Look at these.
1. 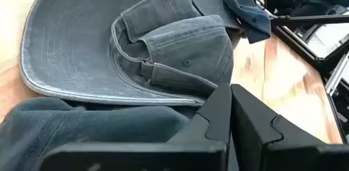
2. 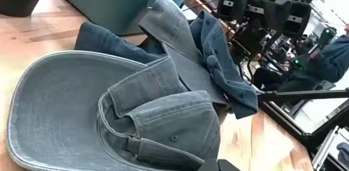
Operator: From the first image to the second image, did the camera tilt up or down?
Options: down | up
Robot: up
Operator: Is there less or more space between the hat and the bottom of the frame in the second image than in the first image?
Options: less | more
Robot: less
